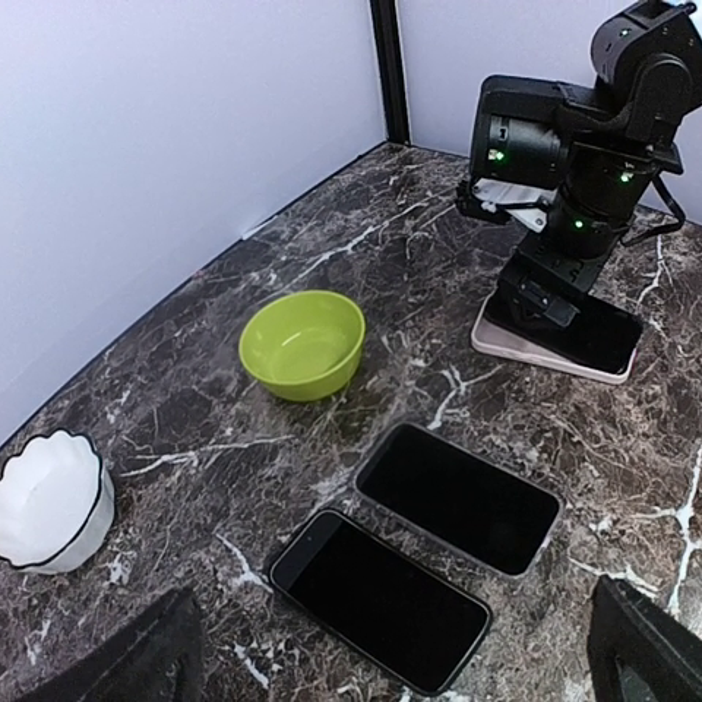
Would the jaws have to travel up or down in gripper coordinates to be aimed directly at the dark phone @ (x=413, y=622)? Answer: down
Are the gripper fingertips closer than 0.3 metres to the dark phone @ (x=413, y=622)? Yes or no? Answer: yes
